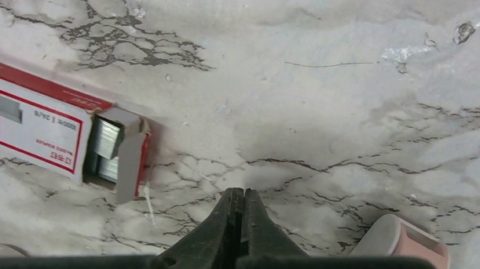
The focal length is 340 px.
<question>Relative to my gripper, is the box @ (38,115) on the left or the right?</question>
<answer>left</answer>
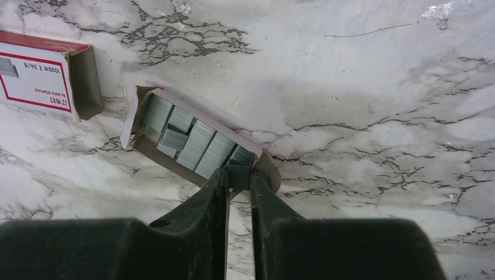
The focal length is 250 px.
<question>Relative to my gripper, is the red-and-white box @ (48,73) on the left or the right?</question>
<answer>left</answer>
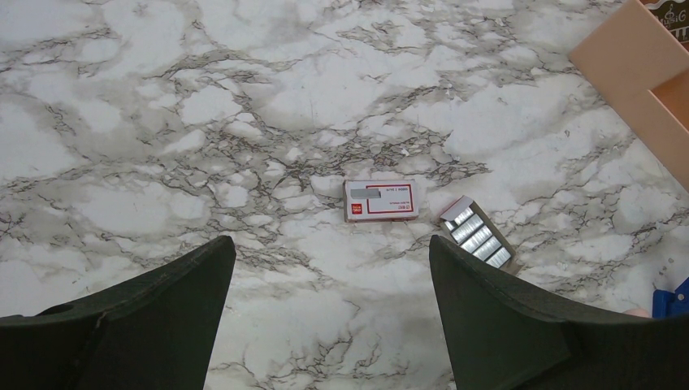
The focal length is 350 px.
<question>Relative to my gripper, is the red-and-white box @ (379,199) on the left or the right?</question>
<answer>right</answer>
